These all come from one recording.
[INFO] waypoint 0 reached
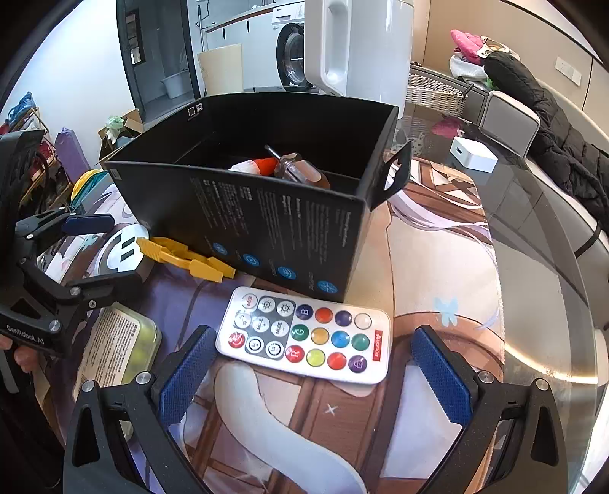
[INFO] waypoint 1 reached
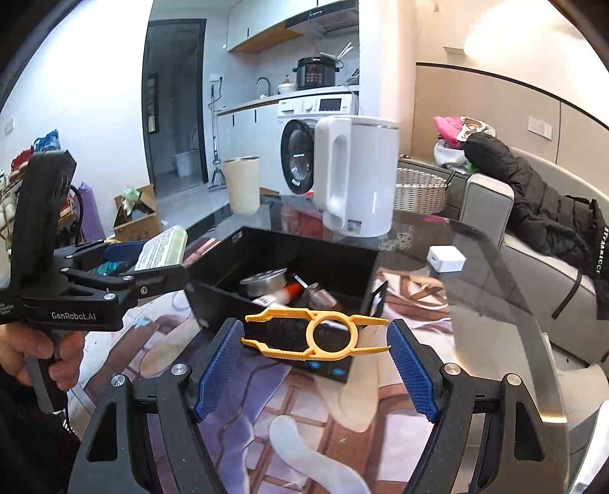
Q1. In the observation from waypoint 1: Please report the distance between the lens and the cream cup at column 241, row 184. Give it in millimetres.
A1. Approximately 465 mm.

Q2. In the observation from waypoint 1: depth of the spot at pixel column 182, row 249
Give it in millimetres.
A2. I'd say 176 mm.

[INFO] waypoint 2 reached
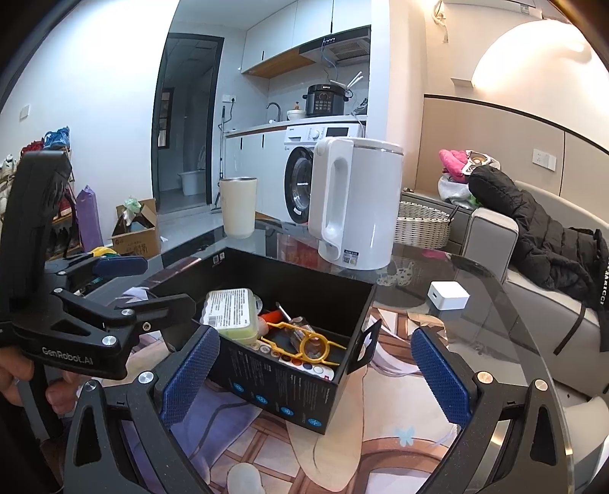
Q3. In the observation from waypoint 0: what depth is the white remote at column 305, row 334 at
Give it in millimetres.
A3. Its depth is about 109 mm.

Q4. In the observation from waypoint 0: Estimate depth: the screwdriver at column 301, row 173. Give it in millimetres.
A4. Roughly 150 mm.

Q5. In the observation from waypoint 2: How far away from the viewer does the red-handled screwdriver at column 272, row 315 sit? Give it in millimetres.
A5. About 238 mm.

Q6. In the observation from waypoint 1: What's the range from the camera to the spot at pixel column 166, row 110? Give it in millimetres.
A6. About 3007 mm.

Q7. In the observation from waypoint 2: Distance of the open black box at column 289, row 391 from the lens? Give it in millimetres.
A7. The open black box at column 289, row 391 sits about 128 mm away.

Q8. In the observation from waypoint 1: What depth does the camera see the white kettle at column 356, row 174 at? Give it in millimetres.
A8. Roughly 375 mm from the viewpoint.

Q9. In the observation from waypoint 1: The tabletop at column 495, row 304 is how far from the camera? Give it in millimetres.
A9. The tabletop at column 495, row 304 sits about 273 mm away.

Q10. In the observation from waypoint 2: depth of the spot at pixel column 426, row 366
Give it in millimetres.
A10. Approximately 88 mm.

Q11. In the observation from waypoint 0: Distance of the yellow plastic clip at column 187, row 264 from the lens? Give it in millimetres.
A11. It's 116 mm away.

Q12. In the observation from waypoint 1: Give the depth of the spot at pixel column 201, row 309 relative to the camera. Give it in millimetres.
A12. Somewhere near 211 mm.

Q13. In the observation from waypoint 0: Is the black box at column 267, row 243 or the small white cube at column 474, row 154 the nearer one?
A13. The black box.

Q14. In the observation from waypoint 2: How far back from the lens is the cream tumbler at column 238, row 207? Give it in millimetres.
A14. The cream tumbler at column 238, row 207 sits about 456 mm away.

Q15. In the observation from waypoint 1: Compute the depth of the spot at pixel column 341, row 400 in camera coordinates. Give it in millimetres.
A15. That's 175 mm.

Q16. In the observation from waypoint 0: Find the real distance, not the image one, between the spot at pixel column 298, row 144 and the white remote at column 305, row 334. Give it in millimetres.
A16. It comes to 151 mm.

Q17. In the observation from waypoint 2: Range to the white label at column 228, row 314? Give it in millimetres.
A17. Maybe 198 mm.

